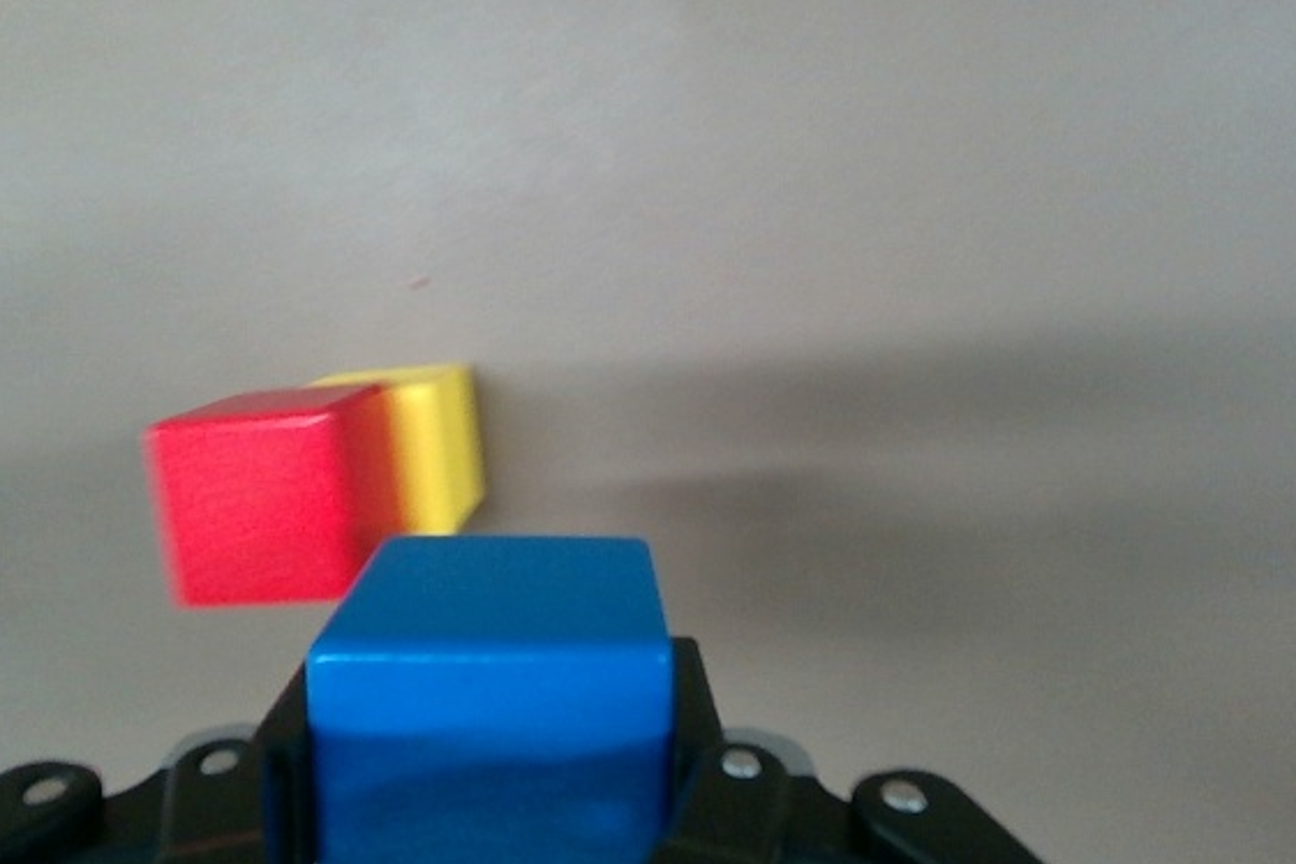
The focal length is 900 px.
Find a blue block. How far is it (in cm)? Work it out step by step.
Position in the image: (483, 726)
Edge pixels: (310, 724), (668, 724)
Span in pixels = 668 − 310 = 358 px
Actual span ≈ 5.0 cm
Depth = focal length × actual span ÷ span in pixels = 900 × 5.0 ÷ 358 = 12.6 cm
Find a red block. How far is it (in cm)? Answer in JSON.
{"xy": [264, 497], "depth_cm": 21.7}
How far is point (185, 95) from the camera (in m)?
0.313
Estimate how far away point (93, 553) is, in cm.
34.3
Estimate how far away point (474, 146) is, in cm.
30.3
